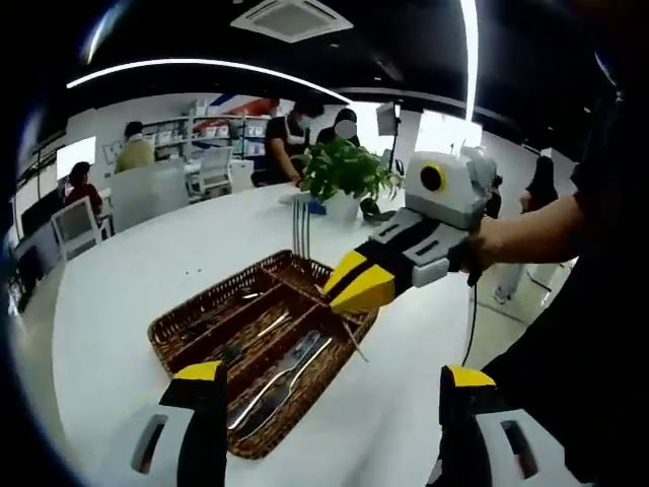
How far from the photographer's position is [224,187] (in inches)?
92.10

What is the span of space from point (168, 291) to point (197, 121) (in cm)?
460.1

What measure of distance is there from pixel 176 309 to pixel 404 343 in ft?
1.325

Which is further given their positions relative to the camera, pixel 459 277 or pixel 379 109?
pixel 379 109

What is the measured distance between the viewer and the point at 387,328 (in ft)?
1.264

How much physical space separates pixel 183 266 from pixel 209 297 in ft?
0.668

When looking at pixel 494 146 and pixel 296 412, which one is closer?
pixel 296 412

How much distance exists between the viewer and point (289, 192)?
1.144 meters

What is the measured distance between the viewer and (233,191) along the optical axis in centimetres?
250.0

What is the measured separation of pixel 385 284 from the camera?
5.93 inches

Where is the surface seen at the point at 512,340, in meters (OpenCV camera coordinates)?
(1.472, 0.651, 1.245)

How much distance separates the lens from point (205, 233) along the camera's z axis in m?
0.609

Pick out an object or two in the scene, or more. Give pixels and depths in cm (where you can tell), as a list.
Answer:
- wicker basket (193, 304): 30.9 cm
- white worktop (122, 294)
- fork (301, 225)

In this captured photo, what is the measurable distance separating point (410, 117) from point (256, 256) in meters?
5.579

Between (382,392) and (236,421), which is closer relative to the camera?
(236,421)

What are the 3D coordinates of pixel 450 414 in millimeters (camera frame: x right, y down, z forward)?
(46, 61, 60)

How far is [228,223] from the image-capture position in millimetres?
695

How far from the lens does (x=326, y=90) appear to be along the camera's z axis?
3.749 m
